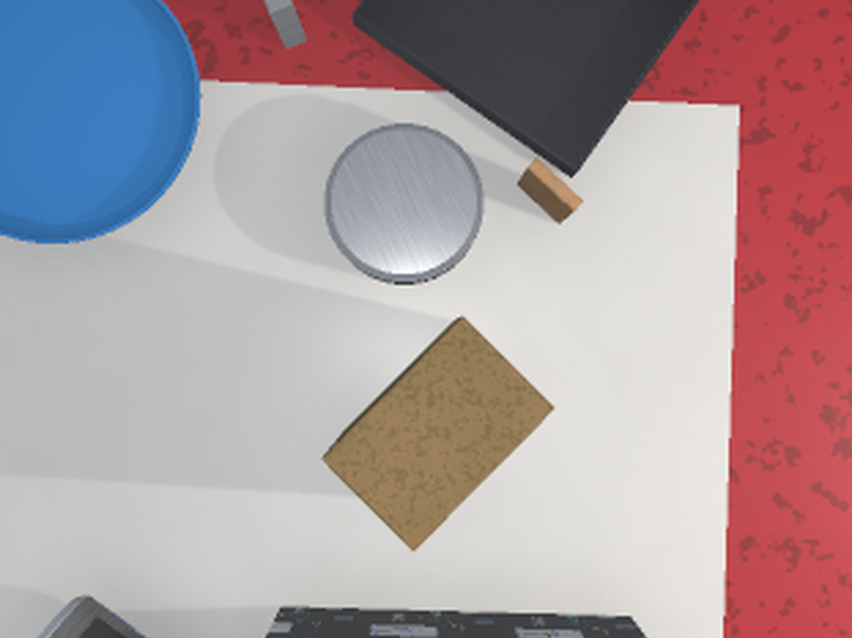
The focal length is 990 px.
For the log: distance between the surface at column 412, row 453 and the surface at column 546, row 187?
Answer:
approx. 16.1 cm
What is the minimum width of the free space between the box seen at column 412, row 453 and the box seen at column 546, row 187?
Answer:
approx. 8.0 cm
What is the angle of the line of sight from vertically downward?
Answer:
approx. 1°
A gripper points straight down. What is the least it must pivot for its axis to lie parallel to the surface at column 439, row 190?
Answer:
approx. 90°
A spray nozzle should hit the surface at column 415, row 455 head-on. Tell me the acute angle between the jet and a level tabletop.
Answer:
approx. 90°
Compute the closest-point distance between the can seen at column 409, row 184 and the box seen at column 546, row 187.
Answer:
approx. 2.2 cm
